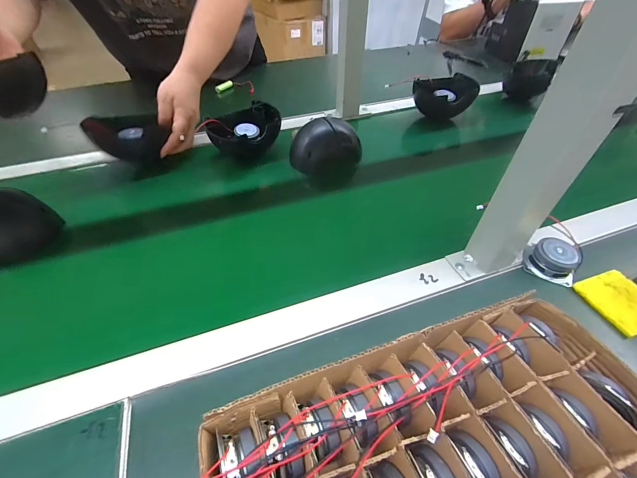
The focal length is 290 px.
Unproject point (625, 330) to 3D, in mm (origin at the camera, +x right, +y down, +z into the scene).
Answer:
(310, 93, 298)

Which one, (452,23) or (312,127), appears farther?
(452,23)

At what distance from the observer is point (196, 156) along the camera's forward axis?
1.826ft

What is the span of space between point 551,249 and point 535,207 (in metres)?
0.091

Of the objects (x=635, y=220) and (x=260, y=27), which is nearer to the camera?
(x=635, y=220)

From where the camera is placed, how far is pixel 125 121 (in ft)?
1.651

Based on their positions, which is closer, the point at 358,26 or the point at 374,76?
the point at 358,26

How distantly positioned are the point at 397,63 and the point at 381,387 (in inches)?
38.59

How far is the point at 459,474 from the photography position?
0.617 feet

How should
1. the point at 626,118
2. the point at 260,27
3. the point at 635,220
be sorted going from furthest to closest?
the point at 260,27
the point at 626,118
the point at 635,220

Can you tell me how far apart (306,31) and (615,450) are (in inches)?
107.17

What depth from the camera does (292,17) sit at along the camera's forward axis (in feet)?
7.199

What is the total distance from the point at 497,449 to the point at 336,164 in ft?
1.335

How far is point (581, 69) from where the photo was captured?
0.212 m

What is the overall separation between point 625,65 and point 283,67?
0.852m

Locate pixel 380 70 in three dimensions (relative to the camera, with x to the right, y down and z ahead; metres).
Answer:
(0.193, -0.530, 0.925)

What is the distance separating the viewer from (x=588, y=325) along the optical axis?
31.8cm

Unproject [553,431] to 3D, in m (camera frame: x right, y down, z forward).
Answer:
(0.166, 0.136, 0.208)

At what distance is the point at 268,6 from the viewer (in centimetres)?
210.4

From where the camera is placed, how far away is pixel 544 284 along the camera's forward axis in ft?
1.118

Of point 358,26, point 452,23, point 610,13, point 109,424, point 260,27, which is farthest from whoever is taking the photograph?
point 260,27

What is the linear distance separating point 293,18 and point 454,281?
2.535 metres

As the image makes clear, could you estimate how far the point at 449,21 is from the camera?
1.079m
